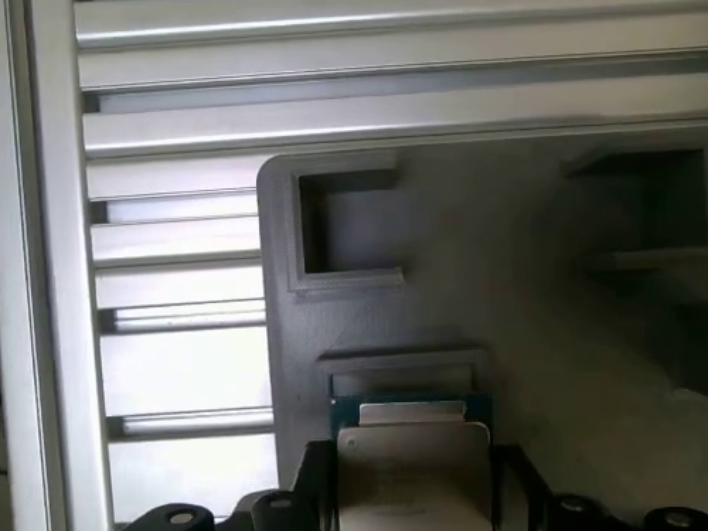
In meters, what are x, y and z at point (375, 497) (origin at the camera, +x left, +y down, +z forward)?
(-0.005, 0.057, 0.135)

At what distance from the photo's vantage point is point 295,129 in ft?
0.659

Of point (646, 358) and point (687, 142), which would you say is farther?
point (646, 358)

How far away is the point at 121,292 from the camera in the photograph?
20.3cm

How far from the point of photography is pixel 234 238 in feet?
0.660

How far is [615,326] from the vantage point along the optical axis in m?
0.190

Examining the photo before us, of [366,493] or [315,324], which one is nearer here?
[366,493]

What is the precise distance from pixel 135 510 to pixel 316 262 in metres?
0.114

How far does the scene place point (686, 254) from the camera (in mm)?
153

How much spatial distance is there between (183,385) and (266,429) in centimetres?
3.4

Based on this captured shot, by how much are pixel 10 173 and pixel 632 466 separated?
24.5 centimetres

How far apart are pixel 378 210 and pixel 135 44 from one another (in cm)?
10.7

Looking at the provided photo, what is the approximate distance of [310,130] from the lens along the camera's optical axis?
20.1 centimetres

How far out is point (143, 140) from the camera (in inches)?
8.00

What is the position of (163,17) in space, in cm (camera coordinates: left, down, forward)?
(6.8, -8.9, 20.3)

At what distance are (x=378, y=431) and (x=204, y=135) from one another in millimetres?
124

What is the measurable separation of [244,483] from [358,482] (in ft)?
0.261

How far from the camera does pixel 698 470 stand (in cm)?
18.9

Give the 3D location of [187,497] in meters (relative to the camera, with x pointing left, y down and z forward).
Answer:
(0.061, 0.085, 0.201)

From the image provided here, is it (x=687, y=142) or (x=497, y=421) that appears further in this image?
(x=497, y=421)

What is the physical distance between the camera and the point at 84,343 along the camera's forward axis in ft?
0.666
